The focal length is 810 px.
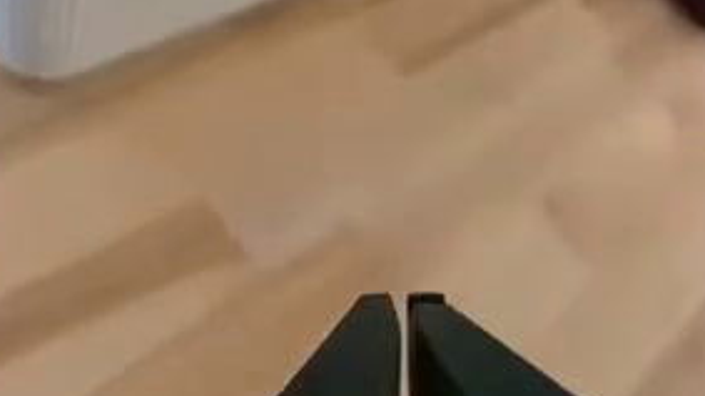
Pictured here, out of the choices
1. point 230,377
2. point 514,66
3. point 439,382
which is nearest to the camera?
point 439,382

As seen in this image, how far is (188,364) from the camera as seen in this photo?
31.0cm

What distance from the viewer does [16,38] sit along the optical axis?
0.989 ft

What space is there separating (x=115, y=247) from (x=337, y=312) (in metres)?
0.097

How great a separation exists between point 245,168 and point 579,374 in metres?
0.175

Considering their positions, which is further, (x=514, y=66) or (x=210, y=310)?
(x=514, y=66)

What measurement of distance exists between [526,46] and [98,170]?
258 mm

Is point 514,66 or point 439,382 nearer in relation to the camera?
point 439,382

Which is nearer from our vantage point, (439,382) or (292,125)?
(439,382)

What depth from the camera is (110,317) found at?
0.993 feet

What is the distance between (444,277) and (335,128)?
87 mm

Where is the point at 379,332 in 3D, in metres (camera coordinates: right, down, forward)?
(0.003, 0.016, 0.094)

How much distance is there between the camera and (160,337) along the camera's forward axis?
1.014 feet

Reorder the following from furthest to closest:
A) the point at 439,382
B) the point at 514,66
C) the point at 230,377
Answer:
the point at 514,66 → the point at 230,377 → the point at 439,382

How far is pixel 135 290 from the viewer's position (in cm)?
31.1

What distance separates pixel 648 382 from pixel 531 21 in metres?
0.214

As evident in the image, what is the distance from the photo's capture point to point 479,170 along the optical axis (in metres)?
0.410

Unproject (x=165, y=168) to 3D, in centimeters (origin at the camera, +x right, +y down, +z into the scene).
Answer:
(-7.9, -1.3, 33.7)

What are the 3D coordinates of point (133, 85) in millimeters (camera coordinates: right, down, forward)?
(-95, -48, 344)

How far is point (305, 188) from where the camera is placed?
364mm

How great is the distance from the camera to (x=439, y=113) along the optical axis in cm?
41.6

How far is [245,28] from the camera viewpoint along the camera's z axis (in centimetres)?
38.4

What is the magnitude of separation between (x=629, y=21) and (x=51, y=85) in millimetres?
353
